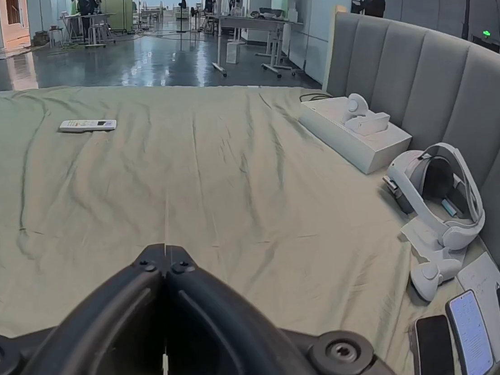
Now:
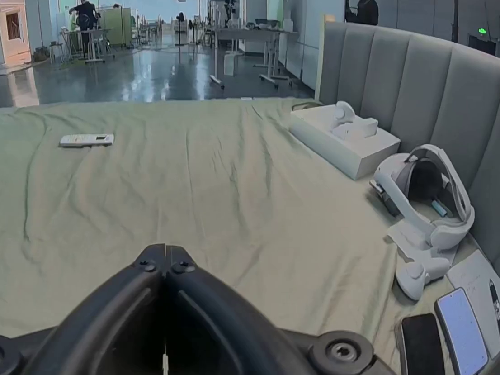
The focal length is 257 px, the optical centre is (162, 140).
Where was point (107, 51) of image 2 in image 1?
[108, 36]
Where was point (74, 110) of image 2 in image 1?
[74, 94]
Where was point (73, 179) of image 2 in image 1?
[73, 167]
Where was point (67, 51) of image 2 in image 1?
[67, 36]
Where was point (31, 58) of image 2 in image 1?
[31, 42]
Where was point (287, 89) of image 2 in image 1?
[290, 79]
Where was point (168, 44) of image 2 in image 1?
[170, 31]
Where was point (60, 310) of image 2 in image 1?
[59, 309]
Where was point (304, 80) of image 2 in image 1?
[308, 71]
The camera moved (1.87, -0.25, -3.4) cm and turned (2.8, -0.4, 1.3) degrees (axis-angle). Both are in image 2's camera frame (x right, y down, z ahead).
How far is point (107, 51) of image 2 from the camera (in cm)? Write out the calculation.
Same point in image 1: (108, 36)
Lens distortion: too large to triangulate
Depth ≈ 611.2 cm
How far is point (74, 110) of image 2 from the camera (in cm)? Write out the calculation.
Same point in image 1: (74, 94)
Lens distortion: small
With the camera's turn undone = (74, 94) rotated by (-2.8, 0.4, -1.3) degrees = (76, 109)
Disparity in x = 76 − 74 = 2 px, too small to triangulate
Depth ≈ 100.9 cm
